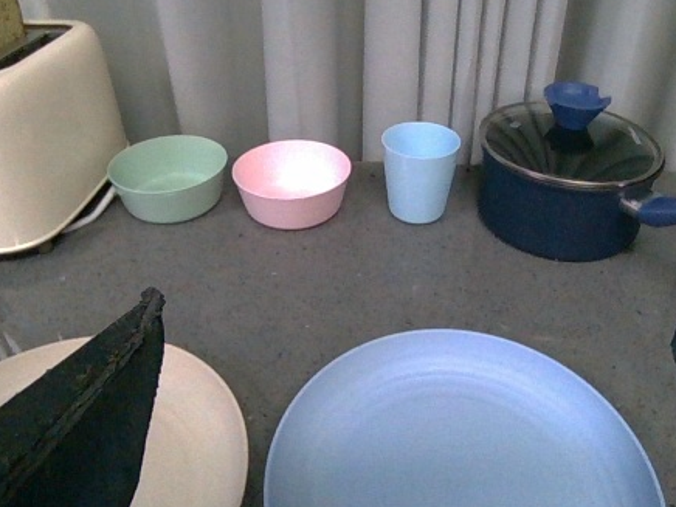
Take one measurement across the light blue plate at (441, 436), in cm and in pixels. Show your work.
Real size ≈ 21.9 cm
Edges: (275, 438), (634, 438)
Size in the image = 634 − 275 = 359 px
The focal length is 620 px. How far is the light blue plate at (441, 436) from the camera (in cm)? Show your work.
Distance from the camera = focal length × real size ÷ size in the image = 620 × 21.9 ÷ 359 = 37.8 cm
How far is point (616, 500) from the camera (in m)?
0.357
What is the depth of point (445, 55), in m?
0.660
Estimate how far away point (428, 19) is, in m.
0.641
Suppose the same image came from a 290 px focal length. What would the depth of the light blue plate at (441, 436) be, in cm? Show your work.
Distance from the camera = focal length × real size ÷ size in the image = 290 × 21.9 ÷ 359 = 17.7 cm
